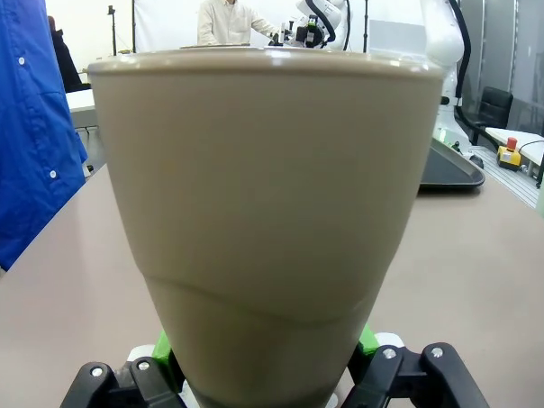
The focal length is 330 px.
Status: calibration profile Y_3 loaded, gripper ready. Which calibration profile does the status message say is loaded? The loaded calibration profile is Y_3.
Tell me how far into the scene the spot at (x=76, y=175) sits, measured from the camera. I need it in meters. 0.563 m.
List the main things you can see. Cup, gripper fingers, table, dark tray, robot arms, people, chair, emergency stop button
Need depth of the cup near (x=265, y=229) from the camera. I need it in meters. 0.062 m.
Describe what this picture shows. A gripper's camera looks at a large beige cup held over a table, with people and white robot arms in the background.
Depth estimate for the spot at (x=520, y=46), please. I need it in meters. 2.182 m.
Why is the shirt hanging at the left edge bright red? It isn't red; the garment at the left edge is blue.
